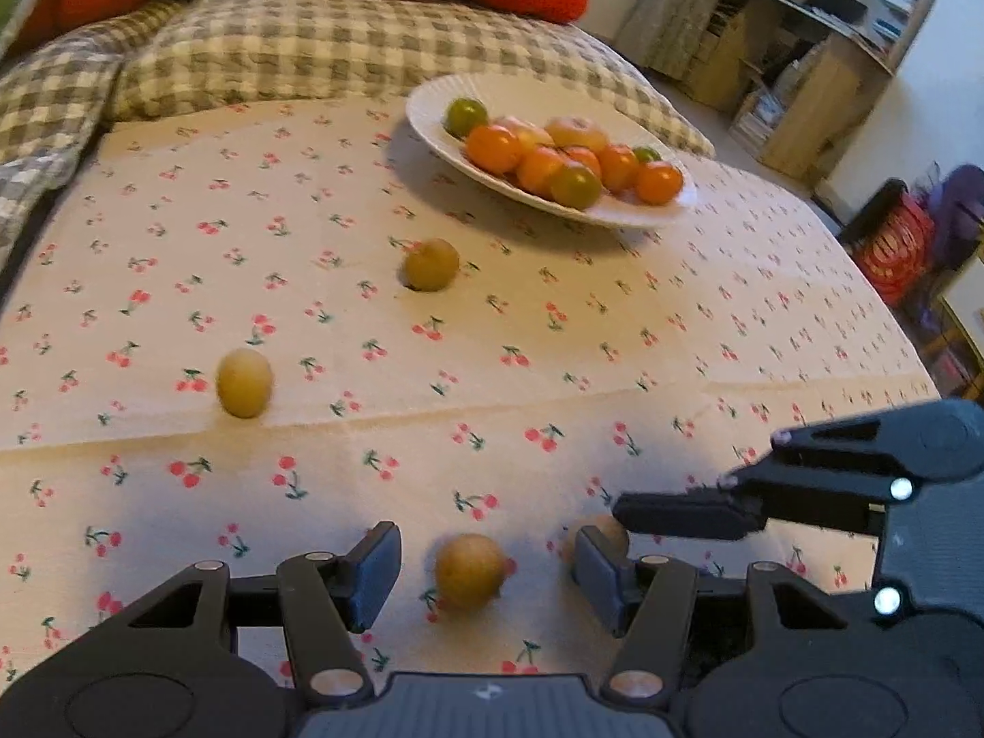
[request] If you edit the photo so the brownish round fruit at pixel [470, 563] and the tan fruit at pixel [243, 378] trade places, would the brownish round fruit at pixel [470, 563] then be on the right or left of the tan fruit at pixel [243, 378]?
Options: left | right
[reply] left
[request] After a 90-degree clockwise rotation of the image, is the brownish round fruit at pixel [470, 563] positioned below or above the tan fruit at pixel [243, 378]?
Options: below | above
[reply] below
